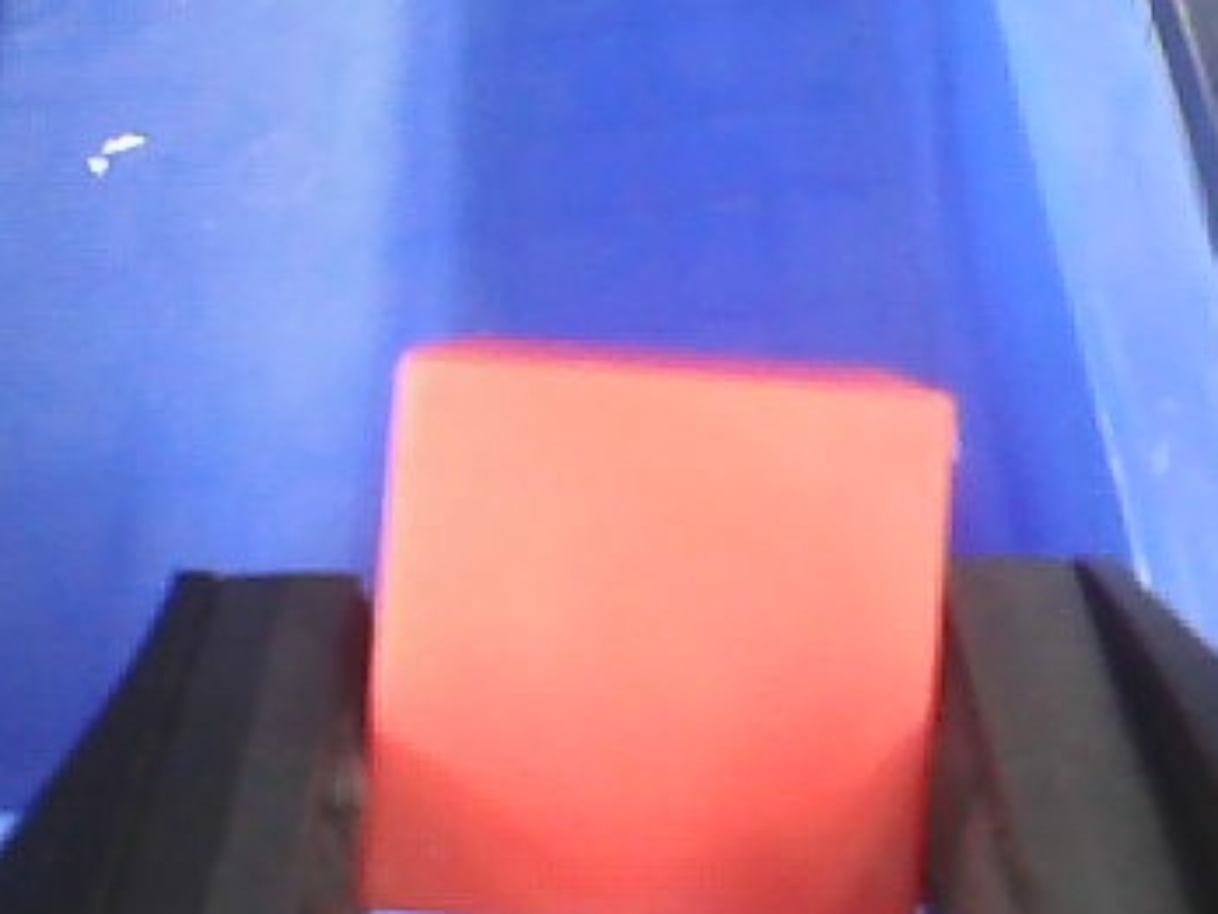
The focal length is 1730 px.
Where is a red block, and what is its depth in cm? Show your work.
Position in the image: (663, 642)
Edges: (375, 621), (940, 666)
Size in pixels = √((940 − 375)² + (666 − 621)²) = 567 px
True size ≈ 3.5 cm
Distance from the camera = focal length × true size / size in pixels = 1730 × 3.5 / 567 = 10.7 cm
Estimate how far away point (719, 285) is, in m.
0.416
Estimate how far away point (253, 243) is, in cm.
44.3
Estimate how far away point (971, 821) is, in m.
0.095
